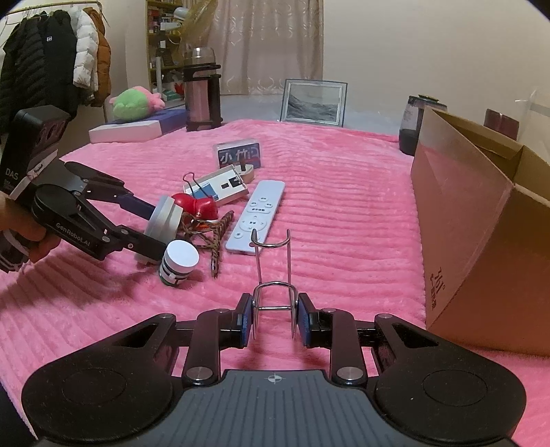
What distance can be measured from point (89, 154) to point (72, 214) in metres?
0.714

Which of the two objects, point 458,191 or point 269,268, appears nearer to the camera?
point 458,191

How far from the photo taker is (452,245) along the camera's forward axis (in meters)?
0.157

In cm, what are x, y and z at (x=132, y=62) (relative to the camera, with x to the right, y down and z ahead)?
(-108.4, -134.4, 140.6)

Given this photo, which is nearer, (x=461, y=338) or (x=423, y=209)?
(x=461, y=338)

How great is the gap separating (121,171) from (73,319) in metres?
0.416

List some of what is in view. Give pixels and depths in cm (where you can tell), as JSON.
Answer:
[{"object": "cardboard box", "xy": [481, 224], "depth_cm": 11.6}, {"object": "chrome wire holder", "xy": [273, 272]}]

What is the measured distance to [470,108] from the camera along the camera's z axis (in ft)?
3.113

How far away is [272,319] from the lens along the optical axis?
7.56 inches

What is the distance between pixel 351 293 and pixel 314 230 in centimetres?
9.9

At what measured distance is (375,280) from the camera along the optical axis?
0.712 feet

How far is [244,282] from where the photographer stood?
228 mm

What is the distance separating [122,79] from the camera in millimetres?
1420

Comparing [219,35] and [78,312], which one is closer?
[78,312]

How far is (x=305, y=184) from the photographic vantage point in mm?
381

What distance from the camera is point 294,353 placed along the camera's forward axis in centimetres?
16.5

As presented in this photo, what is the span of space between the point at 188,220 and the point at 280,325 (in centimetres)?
16.7

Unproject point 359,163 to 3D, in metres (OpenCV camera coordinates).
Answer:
(0.162, -0.140, 0.456)
